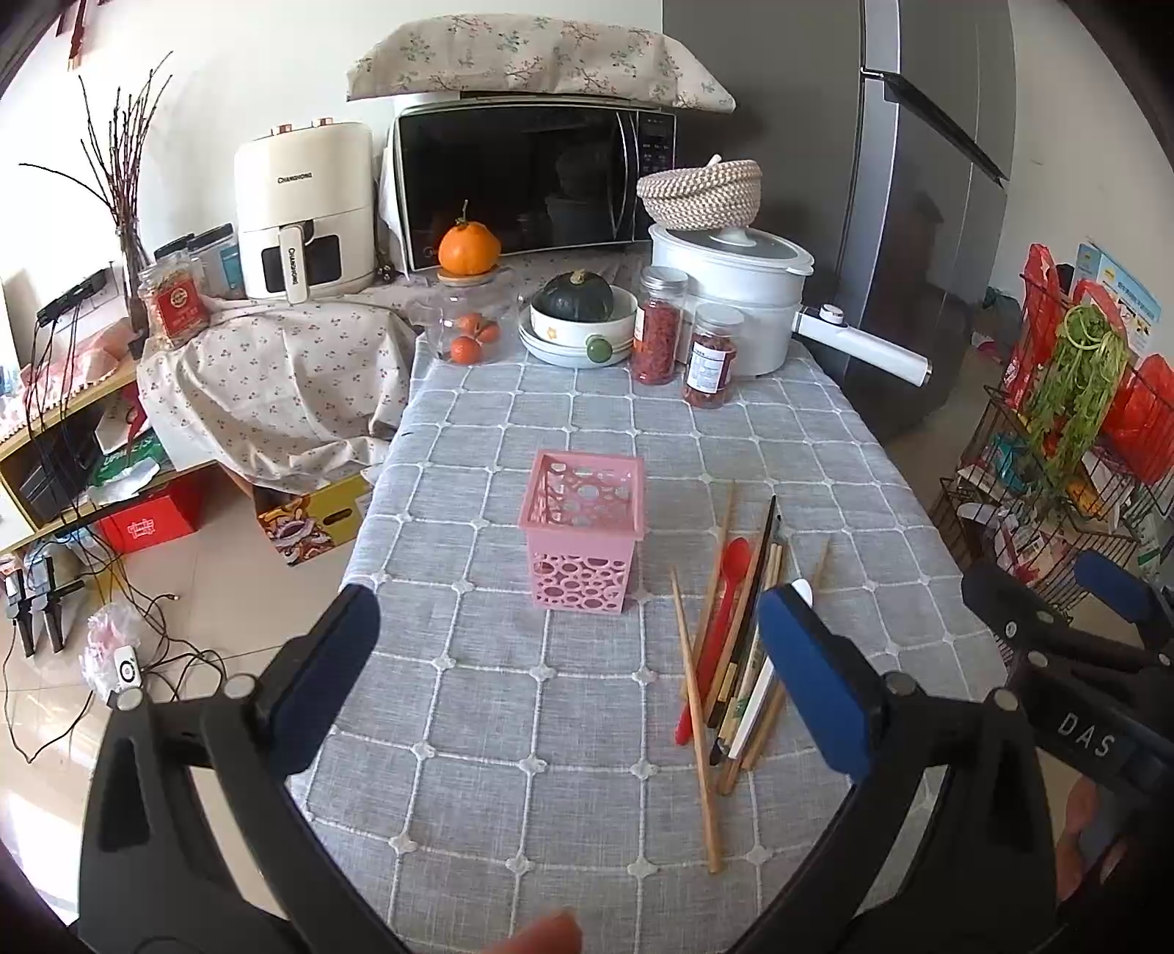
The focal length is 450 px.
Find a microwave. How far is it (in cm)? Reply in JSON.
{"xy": [548, 170], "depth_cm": 57.4}
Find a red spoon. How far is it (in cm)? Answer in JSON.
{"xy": [735, 558], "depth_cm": 35.8}
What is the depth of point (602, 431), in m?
0.498
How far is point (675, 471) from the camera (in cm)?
45.1
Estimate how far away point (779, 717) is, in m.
0.254
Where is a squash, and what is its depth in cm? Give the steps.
Position in the image: (572, 296)
Opposite edges: (542, 289), (612, 300)
Size in pixels = sqrt((612 - 542)^2 + (300 - 289)^2) = 71 px
Physical size: about 9.5 cm
Depth = focal length * physical size / size in pixels = 450 * 9.5 / 71 = 60.2 cm
